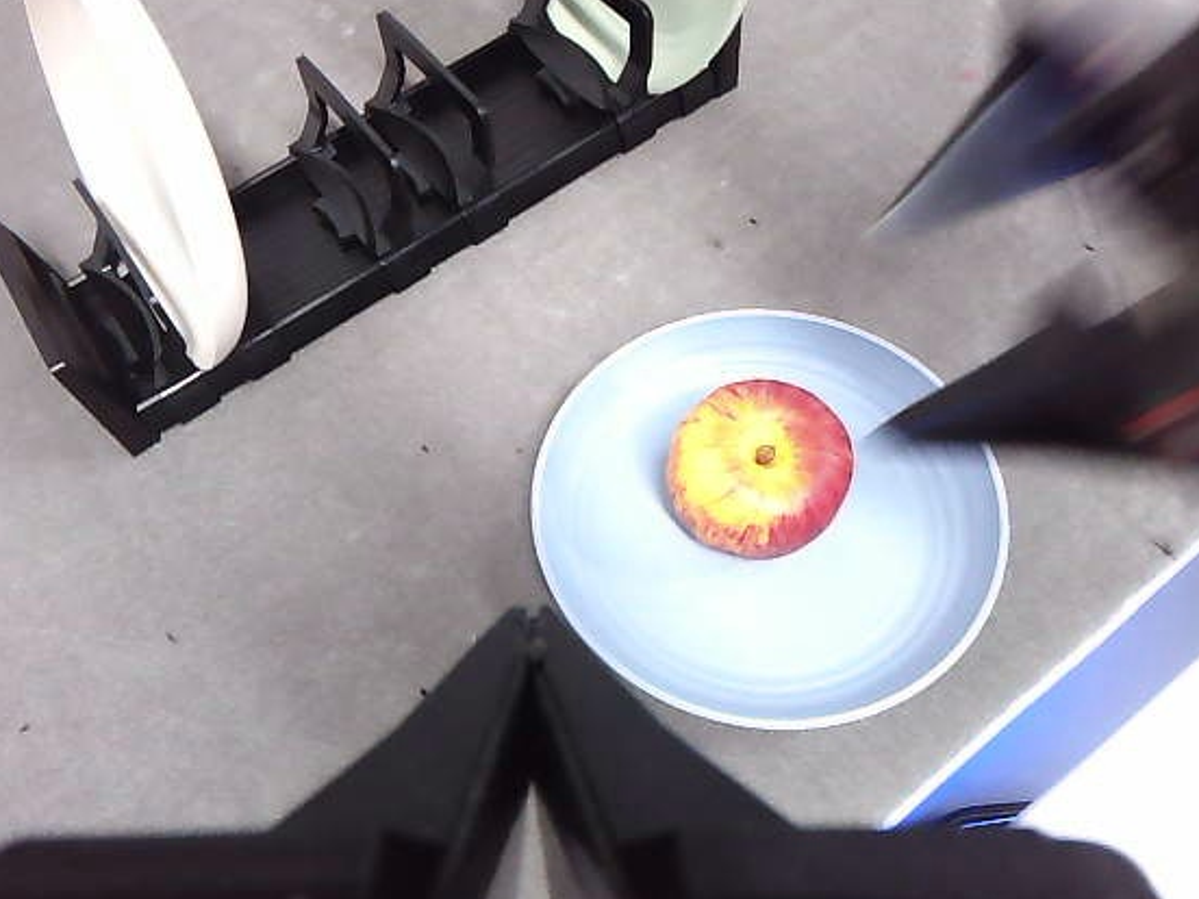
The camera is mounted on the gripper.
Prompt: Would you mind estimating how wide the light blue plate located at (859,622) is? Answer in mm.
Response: 198 millimeters.

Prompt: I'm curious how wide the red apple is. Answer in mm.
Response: 79 millimeters.

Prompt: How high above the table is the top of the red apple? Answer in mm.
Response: 47 millimeters.

